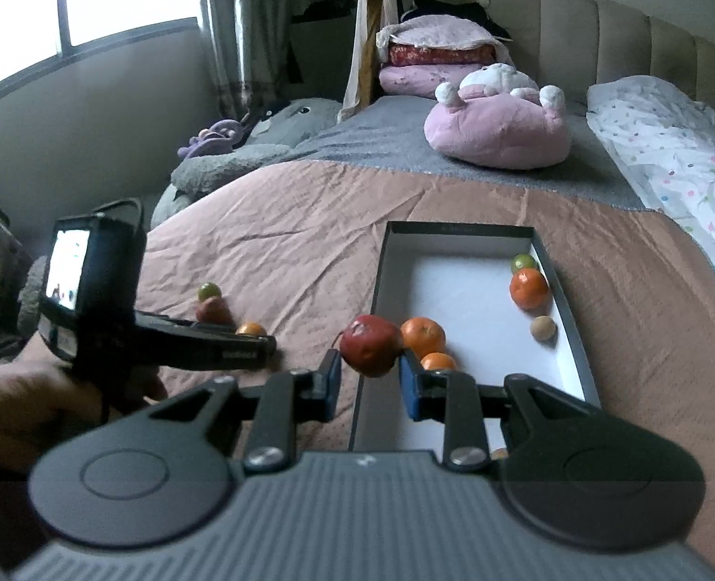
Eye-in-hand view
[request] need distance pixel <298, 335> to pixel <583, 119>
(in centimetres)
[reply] Approximately 134.4 cm
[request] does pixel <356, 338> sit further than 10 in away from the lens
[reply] No
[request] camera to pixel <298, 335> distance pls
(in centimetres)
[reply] Approximately 33.6 cm
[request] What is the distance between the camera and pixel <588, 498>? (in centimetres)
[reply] Approximately 3.9 cm
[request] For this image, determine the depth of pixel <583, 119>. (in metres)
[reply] Approximately 1.003 m
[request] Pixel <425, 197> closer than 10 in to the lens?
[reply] No
